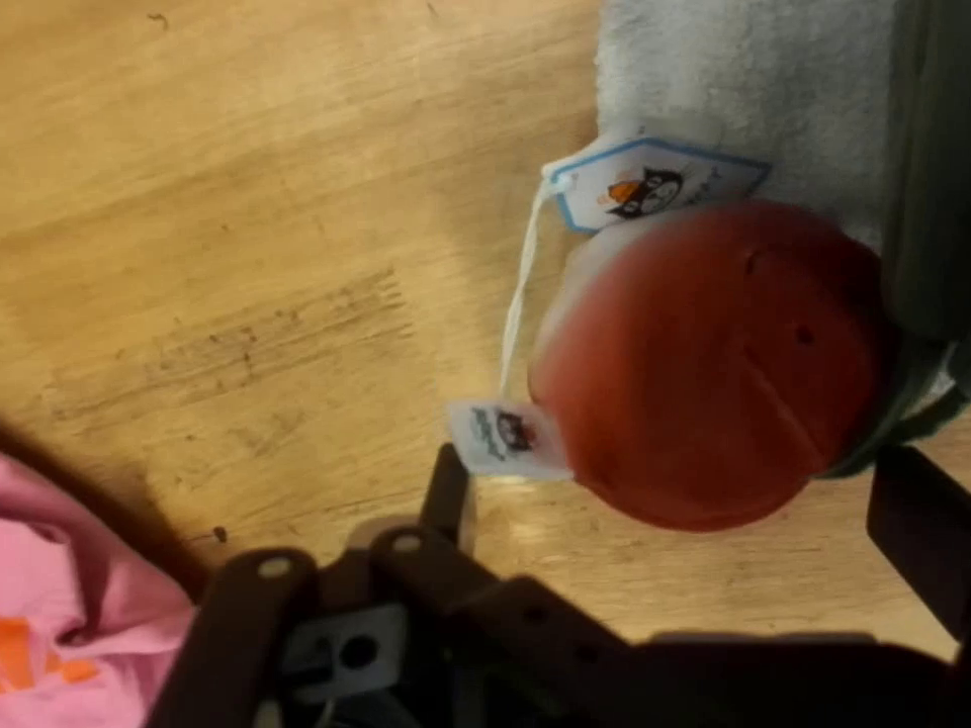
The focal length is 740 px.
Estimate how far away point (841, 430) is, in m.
0.13
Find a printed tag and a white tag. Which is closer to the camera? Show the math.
Printed tag: pixel (647, 175), depth ≈ 18.1 cm
White tag: pixel (495, 423), depth ≈ 15.0 cm
Comparison: 15.0 < 18.1
Closer: white tag
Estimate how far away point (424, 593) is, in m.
0.10
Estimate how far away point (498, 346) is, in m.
0.22
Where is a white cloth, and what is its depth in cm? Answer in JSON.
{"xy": [769, 67], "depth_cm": 16.3}
